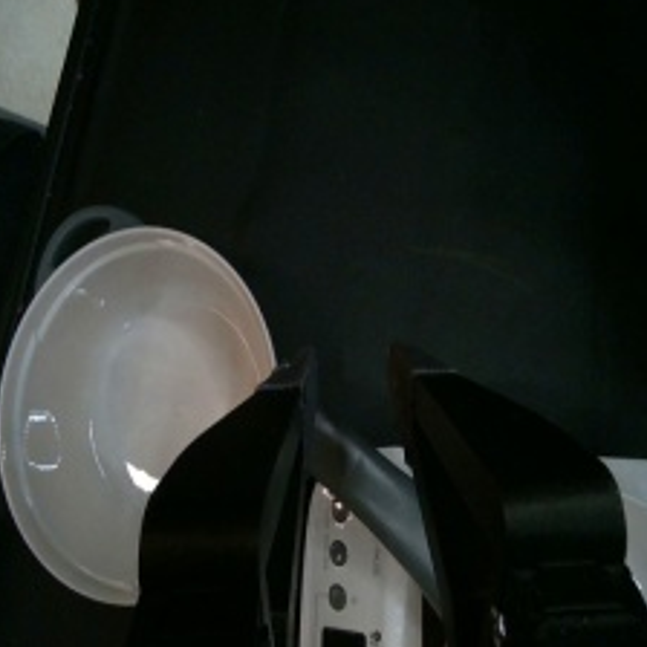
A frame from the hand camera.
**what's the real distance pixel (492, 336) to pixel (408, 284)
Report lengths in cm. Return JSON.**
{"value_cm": 5.3}

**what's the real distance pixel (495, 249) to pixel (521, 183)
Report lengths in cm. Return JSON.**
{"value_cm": 3.8}

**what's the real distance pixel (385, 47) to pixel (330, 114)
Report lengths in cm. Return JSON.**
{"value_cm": 5.1}

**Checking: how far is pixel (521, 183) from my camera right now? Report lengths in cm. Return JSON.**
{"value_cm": 27.8}

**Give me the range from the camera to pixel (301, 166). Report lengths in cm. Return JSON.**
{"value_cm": 27.3}

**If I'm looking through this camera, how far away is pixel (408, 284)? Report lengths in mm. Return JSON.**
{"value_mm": 265}

